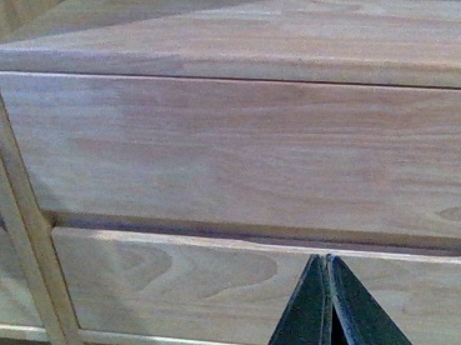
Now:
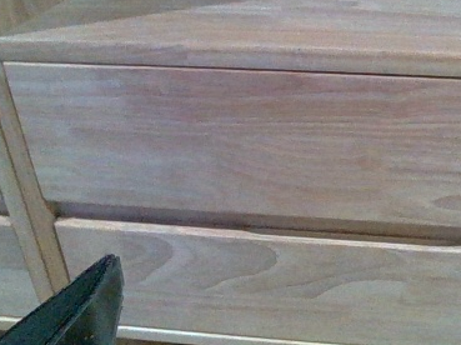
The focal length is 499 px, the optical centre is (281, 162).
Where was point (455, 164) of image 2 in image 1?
[460, 175]
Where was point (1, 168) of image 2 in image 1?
out of view
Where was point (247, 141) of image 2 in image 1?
[247, 152]
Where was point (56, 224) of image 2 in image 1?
[53, 233]
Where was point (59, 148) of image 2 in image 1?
[54, 158]
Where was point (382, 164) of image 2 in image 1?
[385, 175]
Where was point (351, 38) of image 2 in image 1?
[354, 46]
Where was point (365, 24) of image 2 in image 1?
[368, 30]
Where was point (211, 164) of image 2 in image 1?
[210, 175]
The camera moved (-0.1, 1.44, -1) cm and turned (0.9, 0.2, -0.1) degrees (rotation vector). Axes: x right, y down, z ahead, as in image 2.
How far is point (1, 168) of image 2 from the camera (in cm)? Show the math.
Match in image 1: out of view, so can't triangulate
Depth ~ 41.7 cm
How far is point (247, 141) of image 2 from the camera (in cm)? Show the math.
Match in image 1: (247, 152)
Lens distortion: small
Corrected for the turn = (247, 152) rotated by (-0.9, -0.2, 0.1) degrees = (245, 160)
Disparity in y = 160 - 141 = 19 px
Pixels from centre = 160 - 162 = -2 px
Depth = (focal length * move down - pixels from centre * move ahead) / disparity = (499 * 1.44 - (-2) * (-1)) / 19 = (718.56 - 2) / 19 = 716.56 / 19 = 37.7 cm
